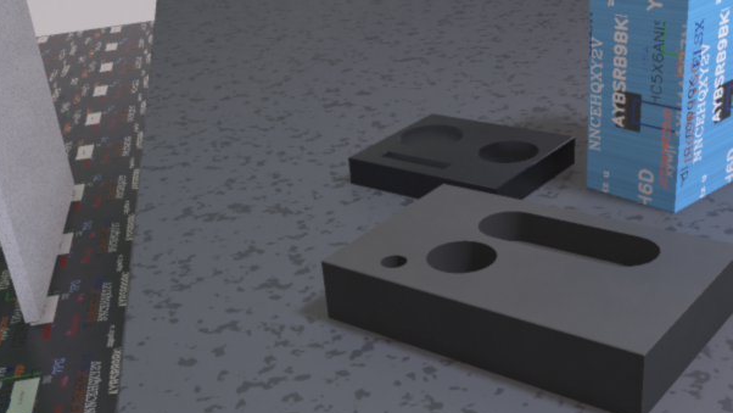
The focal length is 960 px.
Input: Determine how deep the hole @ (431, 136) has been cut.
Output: about 0.004 metres
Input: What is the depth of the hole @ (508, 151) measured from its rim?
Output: about 0.011 metres
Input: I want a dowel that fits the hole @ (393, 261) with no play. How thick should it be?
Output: about 0.014 metres
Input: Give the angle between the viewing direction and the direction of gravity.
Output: about 66°
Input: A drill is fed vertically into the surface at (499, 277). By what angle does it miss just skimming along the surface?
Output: about 90°
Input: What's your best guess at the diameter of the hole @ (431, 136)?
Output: about 0.046 metres
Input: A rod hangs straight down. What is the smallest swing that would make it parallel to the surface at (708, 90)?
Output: about 0°
